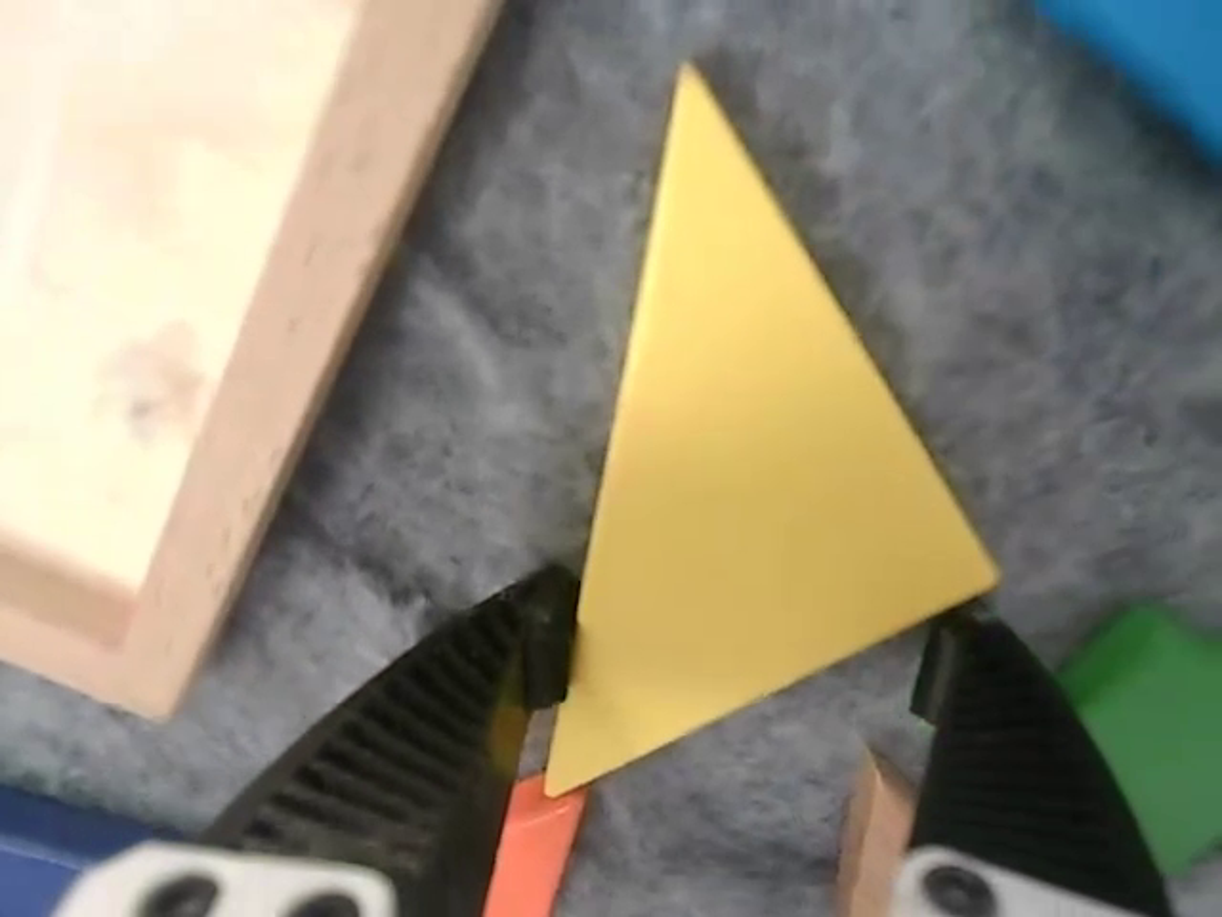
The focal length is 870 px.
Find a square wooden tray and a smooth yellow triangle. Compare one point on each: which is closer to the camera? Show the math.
Square wooden tray: at (214, 161), depth ~ 18.9 cm
Smooth yellow triangle: at (783, 526), depth ~ 21.5 cm
Compare the depths: 18.9 < 21.5
Closer to the camera: square wooden tray
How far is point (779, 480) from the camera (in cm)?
21.2
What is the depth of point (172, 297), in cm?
20.3
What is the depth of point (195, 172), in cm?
19.0
